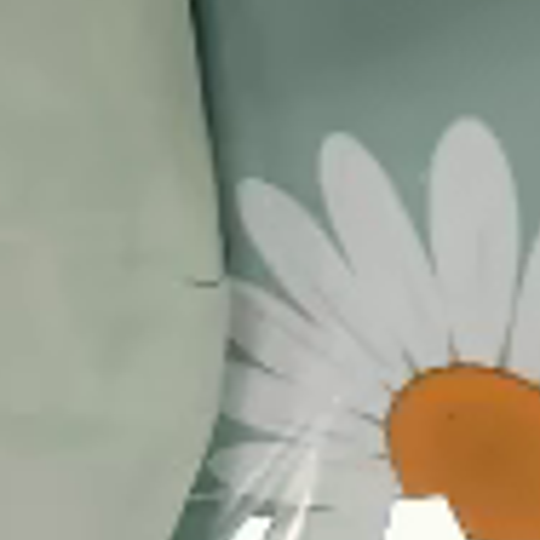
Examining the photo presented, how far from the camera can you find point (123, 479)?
26.9 centimetres

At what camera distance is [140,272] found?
24.6cm

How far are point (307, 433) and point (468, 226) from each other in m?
0.056

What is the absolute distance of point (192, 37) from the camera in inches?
8.69

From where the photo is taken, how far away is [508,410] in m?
0.225

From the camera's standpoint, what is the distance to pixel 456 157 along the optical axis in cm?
21.0

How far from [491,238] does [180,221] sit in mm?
56

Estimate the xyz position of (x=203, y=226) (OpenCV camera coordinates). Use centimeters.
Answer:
(-1.2, -0.7, 23.4)

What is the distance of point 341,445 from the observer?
9.65 inches

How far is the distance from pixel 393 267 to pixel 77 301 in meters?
0.068

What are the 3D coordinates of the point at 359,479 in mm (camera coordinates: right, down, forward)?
(17, 39, 247)

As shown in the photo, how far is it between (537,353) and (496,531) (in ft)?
0.128

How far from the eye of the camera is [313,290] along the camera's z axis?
0.762 feet

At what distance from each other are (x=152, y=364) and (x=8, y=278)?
3.6 cm

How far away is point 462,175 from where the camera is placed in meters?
0.210

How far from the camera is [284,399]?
0.247 m

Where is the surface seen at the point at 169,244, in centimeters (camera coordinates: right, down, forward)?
(-1.8, -0.5, 24.0)

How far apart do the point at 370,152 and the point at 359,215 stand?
1.2 centimetres
